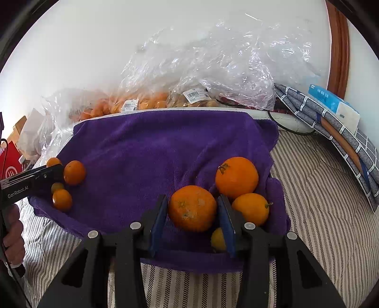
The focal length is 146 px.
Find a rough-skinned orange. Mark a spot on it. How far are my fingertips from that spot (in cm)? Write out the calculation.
Where the fingertips would meet: pixel (193, 201), depth: about 12.9 cm
Rough-skinned orange: pixel (192, 207), depth: about 10.3 cm
Ahead = object depth - fingertip depth = 10.3 - 12.9 = -2.6 cm
Right of the fingertips: about -0.1 cm
Down from the fingertips: about -0.2 cm
Distance = sqrt(ahead^2 + right^2 + down^2) = sqrt((-2.6)^2 + (-0.1)^2 + (-0.2)^2) = 2.6 cm
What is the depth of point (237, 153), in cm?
18.3
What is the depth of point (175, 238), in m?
0.120
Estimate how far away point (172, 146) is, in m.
0.206
